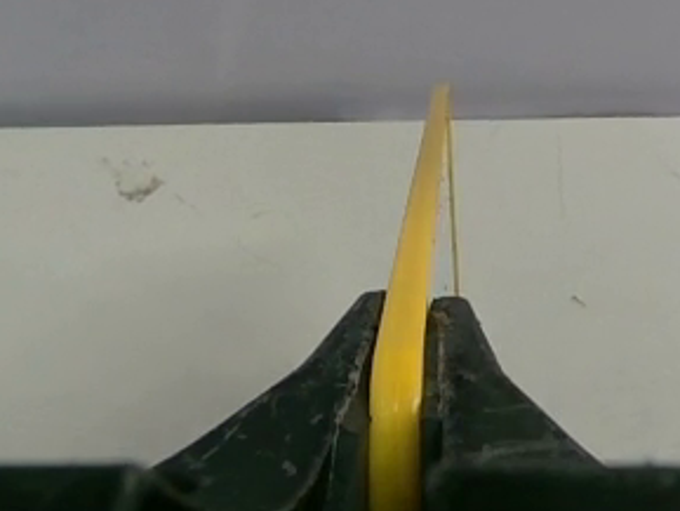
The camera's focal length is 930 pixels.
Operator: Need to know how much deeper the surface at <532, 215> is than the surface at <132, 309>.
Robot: 4.5 inches
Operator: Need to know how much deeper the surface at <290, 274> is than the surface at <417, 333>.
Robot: 15.8 inches
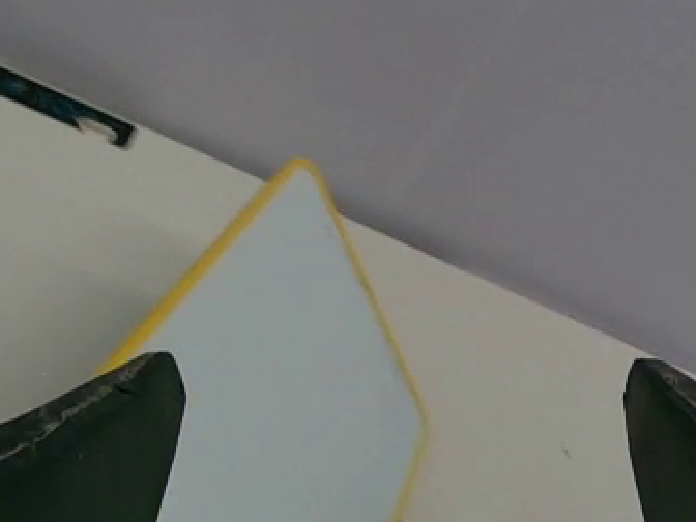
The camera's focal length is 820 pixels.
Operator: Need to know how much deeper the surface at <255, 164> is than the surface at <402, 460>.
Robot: 7.5 inches
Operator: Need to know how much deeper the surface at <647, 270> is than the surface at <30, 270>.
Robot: 8.4 inches
